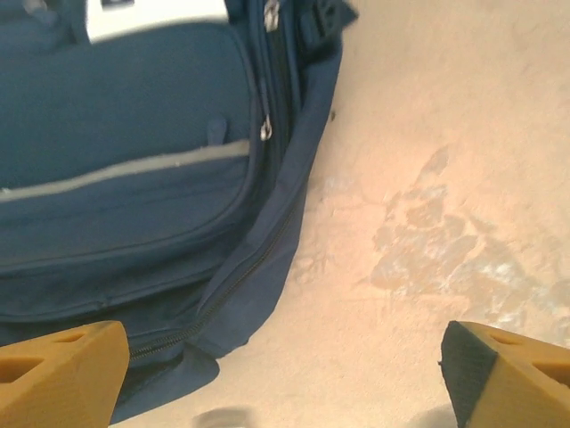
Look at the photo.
Measured from the camera, the spot at pixel (456, 158) is 26.4 centimeters away.
Measured from the camera, the spot at pixel (254, 78) is 24.0 centimeters away.
Measured from the camera, the spot at pixel (216, 63) is 24.1 centimeters away.
Measured from the camera, the spot at pixel (335, 280) is 26.1 centimeters away.
Measured from the camera, the spot at pixel (503, 95) is 26.7 centimeters away.
Measured from the camera, the spot at pixel (390, 123) is 27.5 centimeters away.
Relative to the camera, the spot at pixel (170, 154) sits at a depth of 23.1 centimeters.
